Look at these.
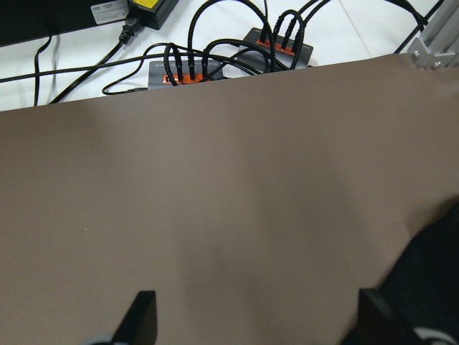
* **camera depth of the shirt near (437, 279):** 24.4 cm
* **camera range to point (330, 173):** 28.9 cm
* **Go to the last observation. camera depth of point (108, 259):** 24.3 cm
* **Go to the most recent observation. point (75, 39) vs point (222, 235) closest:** point (222, 235)
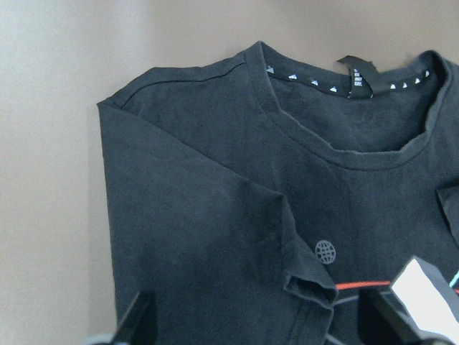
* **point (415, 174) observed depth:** 31.6 cm
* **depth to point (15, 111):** 23.1 cm
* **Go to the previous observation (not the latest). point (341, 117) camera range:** 31.5 cm
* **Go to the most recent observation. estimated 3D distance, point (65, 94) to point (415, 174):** 31.1 cm
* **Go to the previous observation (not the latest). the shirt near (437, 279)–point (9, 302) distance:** 30.6 cm
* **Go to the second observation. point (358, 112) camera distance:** 32.5 cm
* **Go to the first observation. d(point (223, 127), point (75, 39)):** 27.8 cm
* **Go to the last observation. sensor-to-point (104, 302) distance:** 21.3 cm
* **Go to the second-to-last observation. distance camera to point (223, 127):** 30.4 cm
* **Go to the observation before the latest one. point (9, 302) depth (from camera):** 23.0 cm
